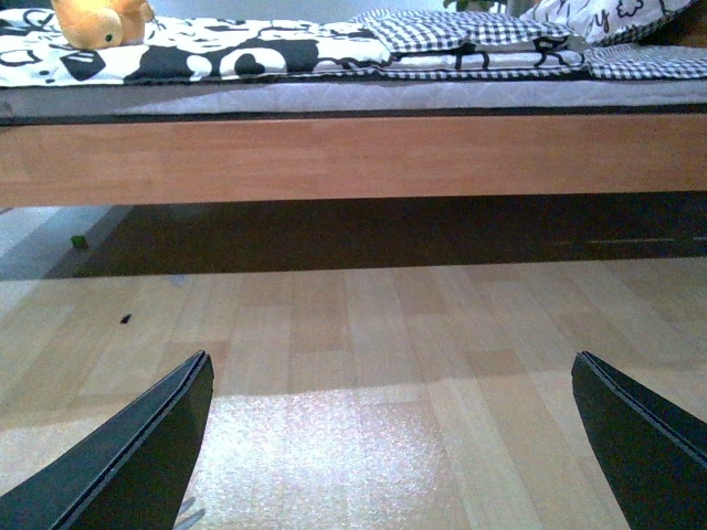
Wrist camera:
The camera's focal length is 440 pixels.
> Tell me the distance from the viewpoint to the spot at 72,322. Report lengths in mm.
960
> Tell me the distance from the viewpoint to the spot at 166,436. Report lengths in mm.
80
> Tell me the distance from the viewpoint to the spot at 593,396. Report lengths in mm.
92
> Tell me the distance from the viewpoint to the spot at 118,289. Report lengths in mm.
1062
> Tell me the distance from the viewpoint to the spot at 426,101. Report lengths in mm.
852
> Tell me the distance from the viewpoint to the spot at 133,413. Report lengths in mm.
79
